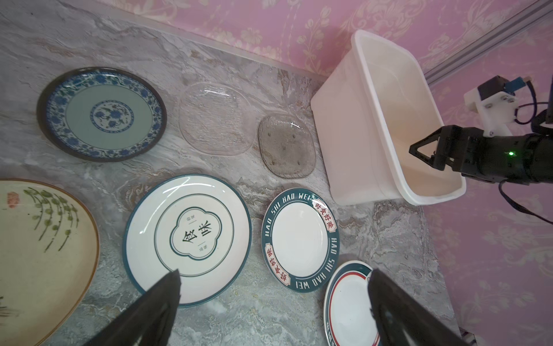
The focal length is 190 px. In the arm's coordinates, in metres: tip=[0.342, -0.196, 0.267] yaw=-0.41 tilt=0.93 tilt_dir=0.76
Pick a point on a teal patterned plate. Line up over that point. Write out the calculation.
Teal patterned plate: pixel (102, 114)
Where the gripper would land: (200, 258)
Offset right in the picture ~ -0.170 m
Offset up in the picture ~ 0.195 m
Picture right, in the arm's axes = (cos(yaw), sin(yaw)) = (cos(-0.41), sin(-0.41)) = (0.917, -0.399)
Picture up, in the arm's axes = (-sin(yaw), cos(yaw)) = (0.399, 0.917)
Move = offset right * picture right + offset up * picture up = -0.170 * (0.917, -0.399) + 0.195 * (0.399, 0.917) = (-0.078, 0.247) m
Target = tip + move = (0.342, -0.196) + (-0.078, 0.247) = (0.264, 0.051) m
Distance to move = sqrt((-0.078)**2 + 0.247**2) = 0.259 m
Lined up before moving (within 0.02 m)? 0.259 >= 0.02, so no
